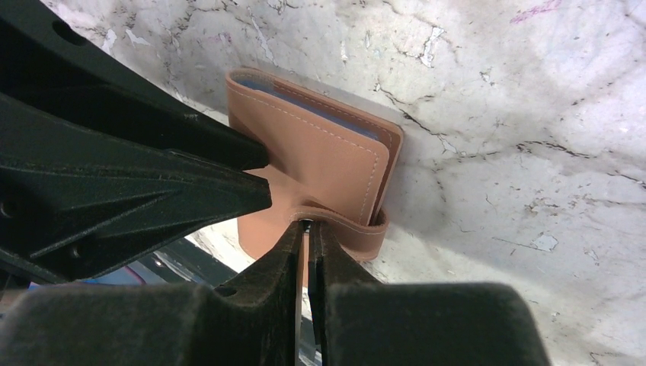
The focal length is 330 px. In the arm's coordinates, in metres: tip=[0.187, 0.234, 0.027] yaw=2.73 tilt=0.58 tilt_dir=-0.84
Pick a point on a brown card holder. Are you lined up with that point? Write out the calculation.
Brown card holder: pixel (333, 145)
Where the gripper would land: (332, 201)
Gap right in the picture ≈ 0.010 m
Gap up in the picture ≈ 0.042 m
Picture right, in the arm's axes = (cos(yaw), sin(yaw)) = (cos(2.73), sin(2.73)) = (-0.916, 0.400)
Picture up, in the arm's axes = (-sin(yaw), cos(yaw)) = (-0.400, -0.916)
Move = gap right × picture right + gap up × picture up = 0.010 × (-0.916, 0.400) + 0.042 × (-0.400, -0.916) = (-0.026, -0.034) m
Target = tip + move = (0.187, 0.234) + (-0.026, -0.034) = (0.161, 0.200) m
Length of the move = √((-0.026)² + (-0.034)²) = 0.043 m
Lined up (within 0.02 m)? 0.043 ≥ 0.02, so no
